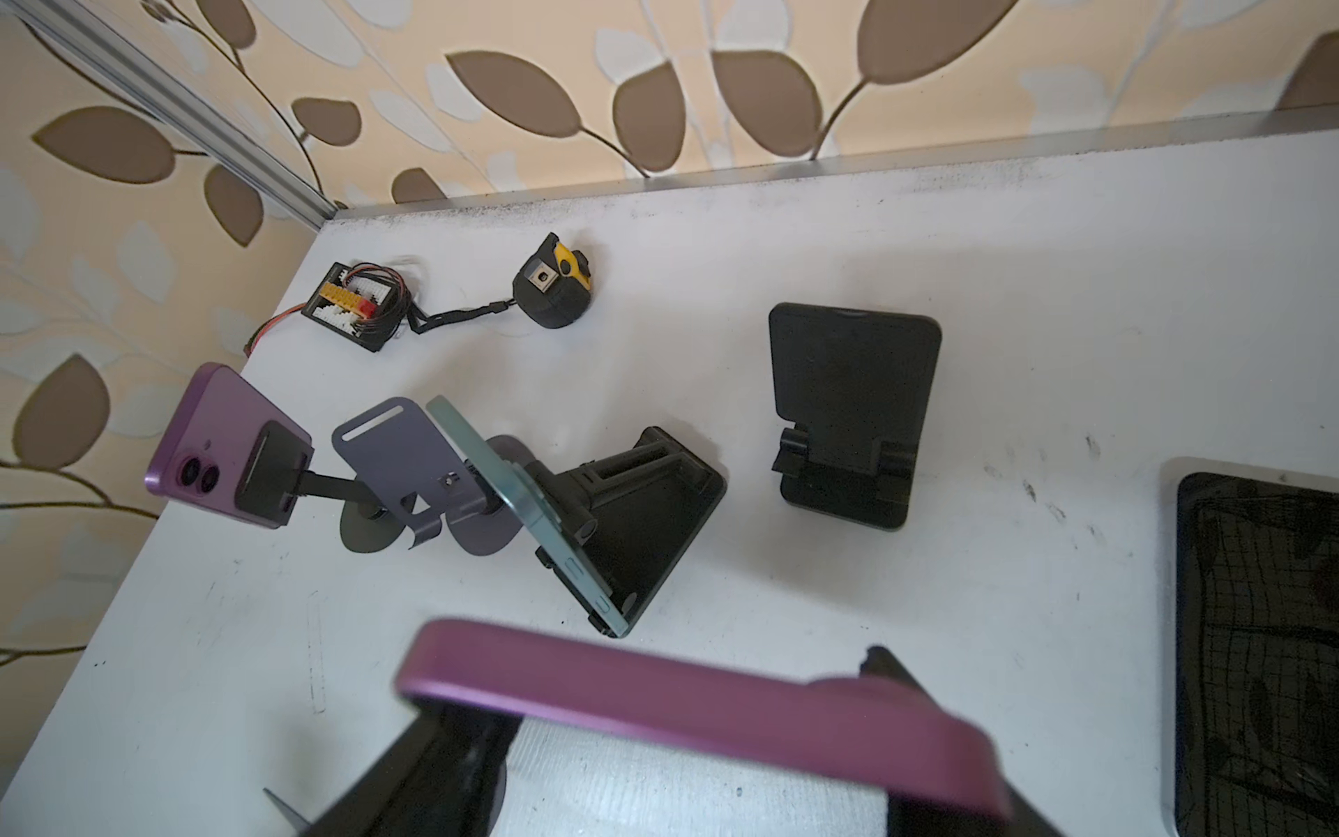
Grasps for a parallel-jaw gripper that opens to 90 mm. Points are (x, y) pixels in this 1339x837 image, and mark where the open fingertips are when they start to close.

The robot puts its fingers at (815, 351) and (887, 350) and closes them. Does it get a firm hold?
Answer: No

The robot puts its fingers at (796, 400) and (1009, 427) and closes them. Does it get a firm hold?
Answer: No

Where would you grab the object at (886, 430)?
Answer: [[762, 345], [953, 356]]

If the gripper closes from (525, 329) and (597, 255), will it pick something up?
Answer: Yes

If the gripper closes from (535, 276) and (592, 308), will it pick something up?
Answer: Yes

